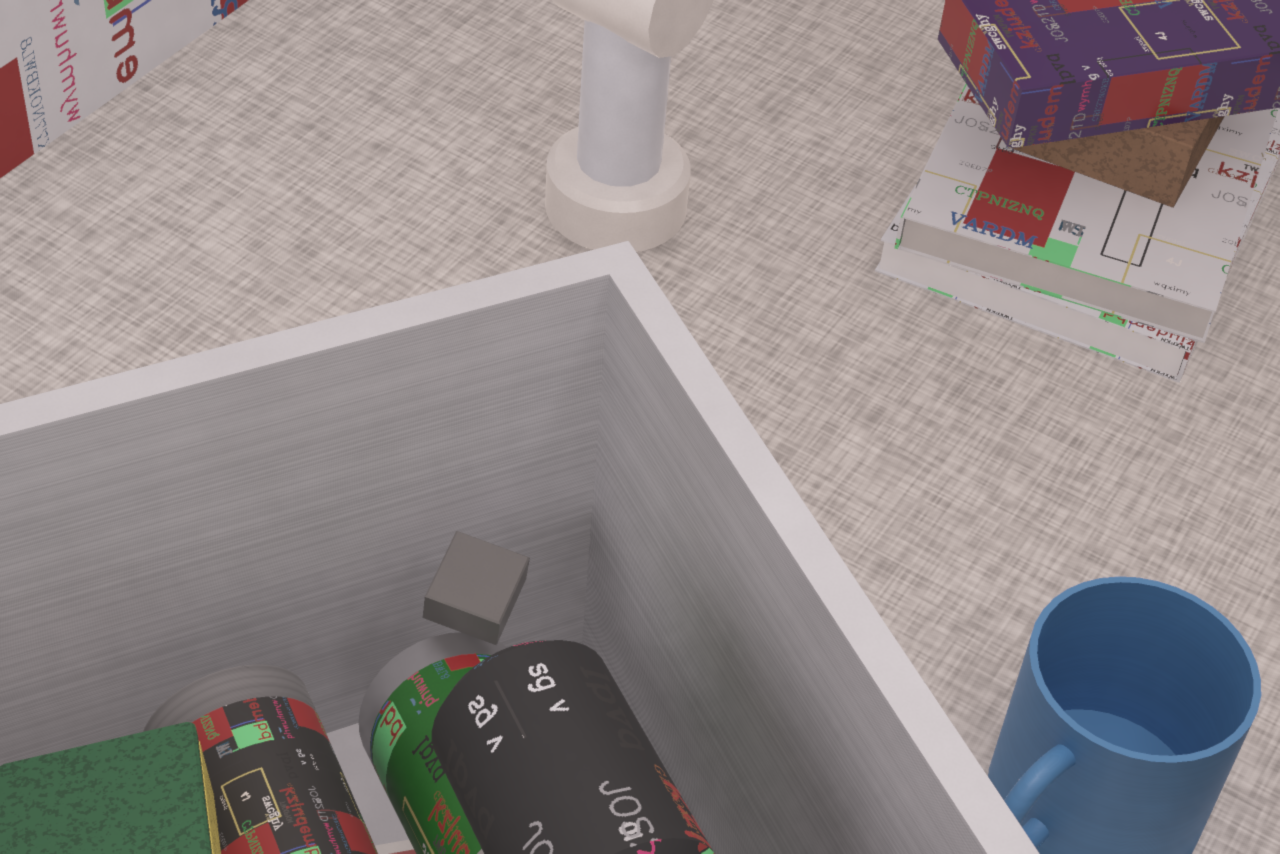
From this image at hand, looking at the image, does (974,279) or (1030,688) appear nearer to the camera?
(1030,688)

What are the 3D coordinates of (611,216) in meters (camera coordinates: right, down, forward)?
(-0.014, -0.105, 1.077)

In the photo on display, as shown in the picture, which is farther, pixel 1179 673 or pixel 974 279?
pixel 974 279

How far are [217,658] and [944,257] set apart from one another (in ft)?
1.451

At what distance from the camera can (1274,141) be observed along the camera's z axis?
1.164m

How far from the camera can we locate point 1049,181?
1.094 meters

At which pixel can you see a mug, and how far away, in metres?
(1131, 697), 0.901 metres

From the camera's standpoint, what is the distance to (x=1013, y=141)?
104.3cm

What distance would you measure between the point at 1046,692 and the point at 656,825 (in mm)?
240

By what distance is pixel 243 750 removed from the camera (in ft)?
2.398

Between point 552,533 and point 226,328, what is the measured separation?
10.56 inches

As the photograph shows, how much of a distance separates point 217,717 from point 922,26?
686 millimetres

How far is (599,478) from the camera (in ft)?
2.739

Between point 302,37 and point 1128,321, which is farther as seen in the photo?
point 302,37

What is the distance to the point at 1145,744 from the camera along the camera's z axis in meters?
0.903

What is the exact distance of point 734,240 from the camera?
1113 mm

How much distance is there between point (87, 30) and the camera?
111.7 cm

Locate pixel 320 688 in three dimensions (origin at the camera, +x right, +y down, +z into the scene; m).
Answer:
(-0.127, 0.104, 0.859)
